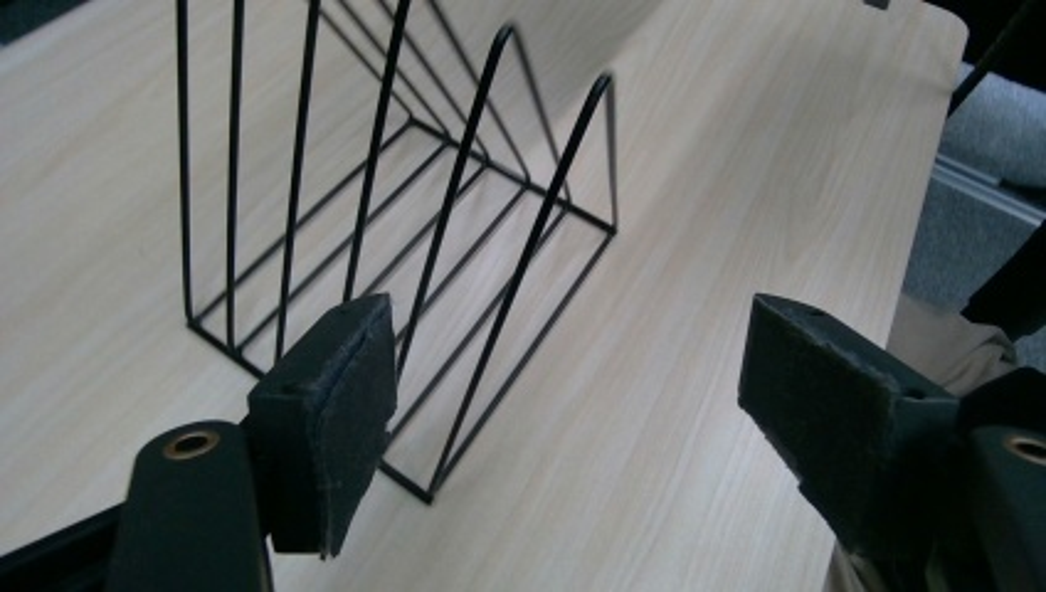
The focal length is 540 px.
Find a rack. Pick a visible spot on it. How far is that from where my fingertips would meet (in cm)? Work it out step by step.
Where the fingertips would meet: at (568, 331), depth ≈ 11.4 cm
Rack: at (477, 275), depth ≈ 31.7 cm
Ahead = object depth - fingertip depth = 31.7 - 11.4 = 20.3 cm
Right of the fingertips ≈ -3.7 cm
Down from the fingertips ≈ -2.0 cm
Total distance = √(ahead² + right² + down²) = √(20.3² + (-3.7)² + (-2.0)²) = 20.7 cm
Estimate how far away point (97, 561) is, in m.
0.060
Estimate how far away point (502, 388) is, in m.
0.284
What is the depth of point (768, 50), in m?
0.439
